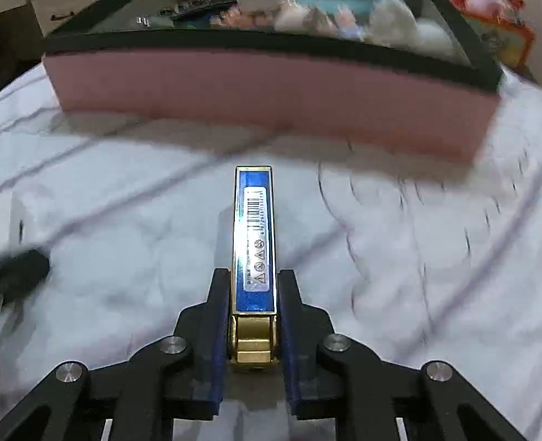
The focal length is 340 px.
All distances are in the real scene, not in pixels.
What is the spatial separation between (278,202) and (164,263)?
0.056 meters

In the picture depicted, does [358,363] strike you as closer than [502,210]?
Yes

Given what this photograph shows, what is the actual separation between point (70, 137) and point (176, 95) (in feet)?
0.245

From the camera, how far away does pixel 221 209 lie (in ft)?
0.491

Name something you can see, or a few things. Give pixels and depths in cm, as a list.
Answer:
- barcode label (254,237): 11.8 cm

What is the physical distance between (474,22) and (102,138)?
114.8 centimetres

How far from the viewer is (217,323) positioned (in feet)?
0.289

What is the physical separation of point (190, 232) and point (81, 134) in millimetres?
109

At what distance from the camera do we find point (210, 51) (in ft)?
0.501

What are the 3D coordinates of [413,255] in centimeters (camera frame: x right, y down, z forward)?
(6.0, 1.6, 13.5)

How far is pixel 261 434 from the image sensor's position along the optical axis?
0.313 ft

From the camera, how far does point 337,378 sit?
72 mm

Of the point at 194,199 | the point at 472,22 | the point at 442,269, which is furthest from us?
the point at 472,22

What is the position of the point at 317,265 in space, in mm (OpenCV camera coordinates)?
(19, 18, 133)

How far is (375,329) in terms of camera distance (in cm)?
11.7

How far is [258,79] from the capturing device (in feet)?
0.527

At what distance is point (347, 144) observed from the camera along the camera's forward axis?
0.175 metres
